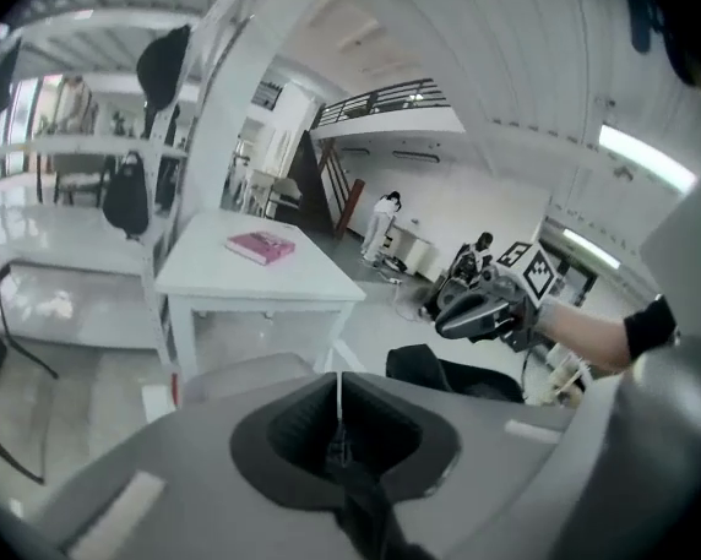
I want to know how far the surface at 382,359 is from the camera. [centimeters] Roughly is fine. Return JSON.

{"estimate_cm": 163}

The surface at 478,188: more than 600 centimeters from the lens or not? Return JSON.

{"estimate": false}

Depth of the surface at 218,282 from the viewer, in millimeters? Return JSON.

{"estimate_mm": 378}

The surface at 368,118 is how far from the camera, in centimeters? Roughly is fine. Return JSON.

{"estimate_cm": 345}

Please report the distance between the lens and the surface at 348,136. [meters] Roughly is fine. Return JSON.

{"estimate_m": 4.33}

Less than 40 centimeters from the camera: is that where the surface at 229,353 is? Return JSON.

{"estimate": false}

